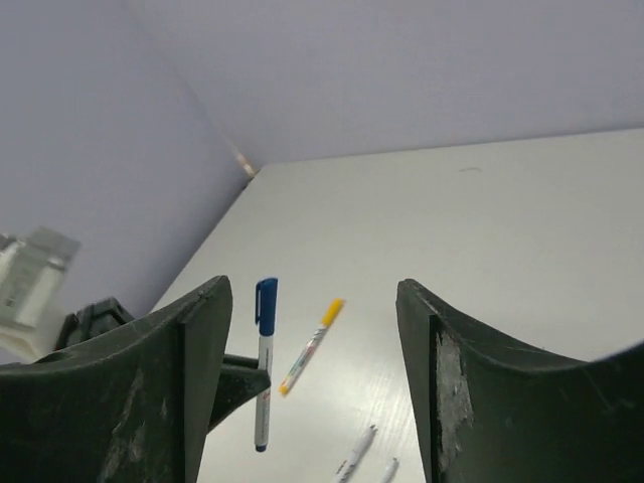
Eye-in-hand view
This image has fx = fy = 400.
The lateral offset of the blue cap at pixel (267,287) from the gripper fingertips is 0.04m to the left.
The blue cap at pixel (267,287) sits 0.27m from the camera.
